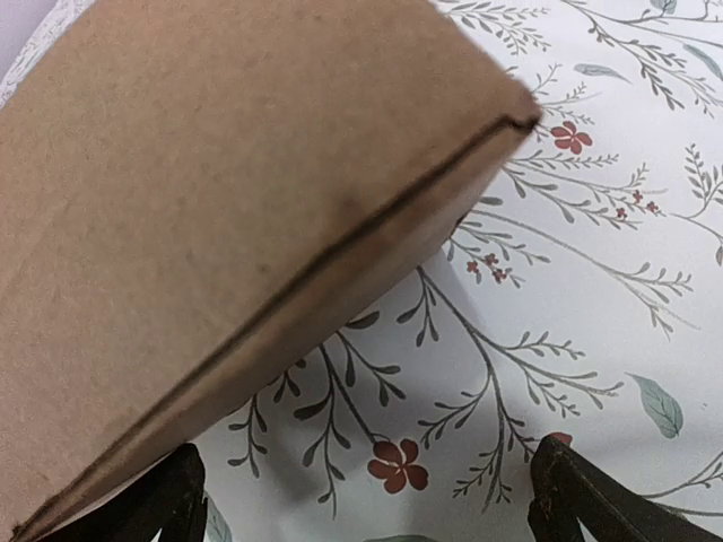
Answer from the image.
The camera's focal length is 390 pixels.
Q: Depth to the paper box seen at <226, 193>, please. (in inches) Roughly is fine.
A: The depth is 2in.
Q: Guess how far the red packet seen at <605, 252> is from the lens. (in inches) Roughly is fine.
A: I'd need a view that shows the red packet, and this one doesn't.
